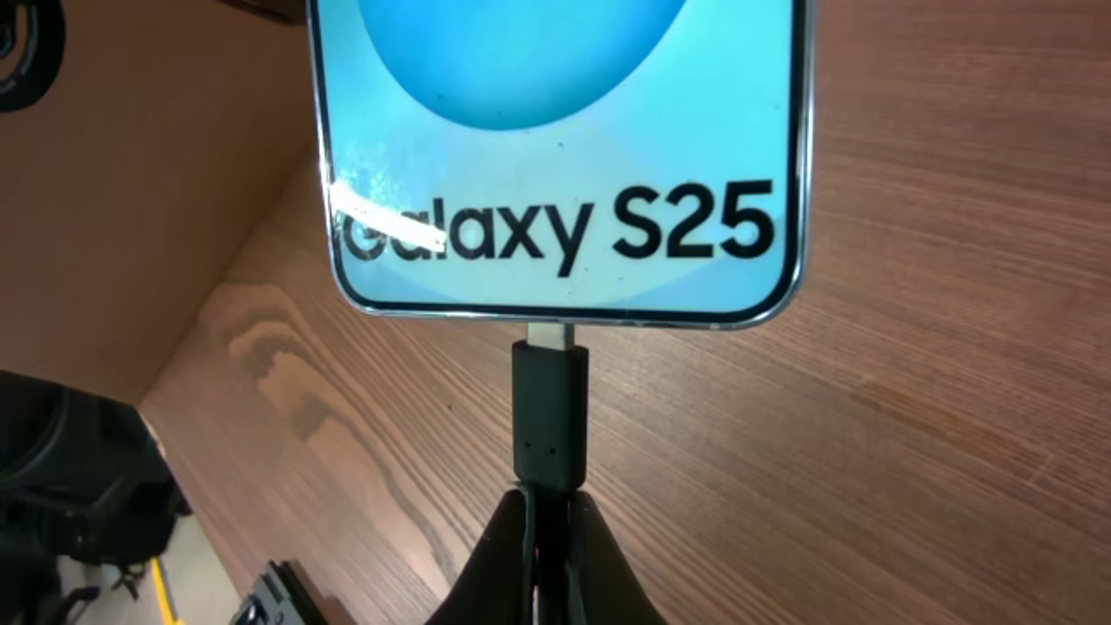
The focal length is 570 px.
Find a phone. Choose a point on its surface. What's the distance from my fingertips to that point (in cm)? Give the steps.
Where the fingertips would meet: at (548, 518), depth ≈ 9.5 cm
Phone: at (565, 139), depth ≈ 7.3 cm
Ahead = object depth − fingertip depth = 7.3 − 9.5 = -2.2 cm
Right of the fingertips ≈ 0.2 cm
Down from the fingertips ≈ -5.7 cm
Distance = √(ahead² + right² + down²) = √((-2.2)² + 0.2² + (-5.7)²) = 6.1 cm
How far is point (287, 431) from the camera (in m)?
0.570
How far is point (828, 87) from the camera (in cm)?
41.5
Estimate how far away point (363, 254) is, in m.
0.087
